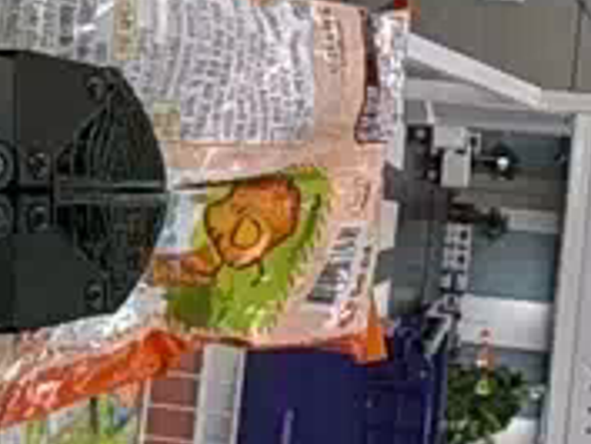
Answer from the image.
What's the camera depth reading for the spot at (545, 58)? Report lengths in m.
About 2.05 meters from the camera.

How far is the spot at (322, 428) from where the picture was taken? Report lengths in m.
1.21 meters.

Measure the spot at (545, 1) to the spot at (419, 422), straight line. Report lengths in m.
Around 1.43 meters, point to point.

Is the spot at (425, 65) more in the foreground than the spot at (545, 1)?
yes

